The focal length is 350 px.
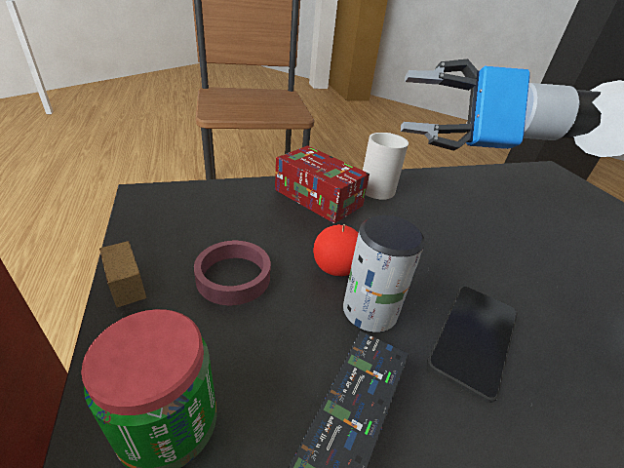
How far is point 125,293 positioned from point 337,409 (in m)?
0.262

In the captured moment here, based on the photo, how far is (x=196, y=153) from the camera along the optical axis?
2.057 meters

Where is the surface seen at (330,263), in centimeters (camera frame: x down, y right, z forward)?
(3.7, 2.2, 43.9)

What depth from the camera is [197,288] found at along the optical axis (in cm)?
43.0

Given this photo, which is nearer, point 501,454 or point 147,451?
point 147,451

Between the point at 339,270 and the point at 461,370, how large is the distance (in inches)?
6.72

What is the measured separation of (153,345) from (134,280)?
0.170 metres

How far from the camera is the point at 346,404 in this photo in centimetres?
29.6

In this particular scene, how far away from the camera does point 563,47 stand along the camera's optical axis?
1.688 meters

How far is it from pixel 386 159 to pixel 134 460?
1.685 feet

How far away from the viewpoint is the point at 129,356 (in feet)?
0.780

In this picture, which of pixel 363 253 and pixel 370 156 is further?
pixel 370 156

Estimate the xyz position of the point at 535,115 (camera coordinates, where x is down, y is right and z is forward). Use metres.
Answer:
(-0.156, 0.295, 0.467)

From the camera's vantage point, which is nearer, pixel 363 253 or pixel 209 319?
pixel 363 253

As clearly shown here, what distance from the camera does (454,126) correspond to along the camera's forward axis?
488 millimetres

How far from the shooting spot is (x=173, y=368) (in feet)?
0.767

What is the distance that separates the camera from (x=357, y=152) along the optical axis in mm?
2275

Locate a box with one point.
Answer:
(321,182)

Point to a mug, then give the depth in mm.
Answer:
(384, 164), 601 mm

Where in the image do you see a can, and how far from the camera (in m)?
(381,271), 0.345 m
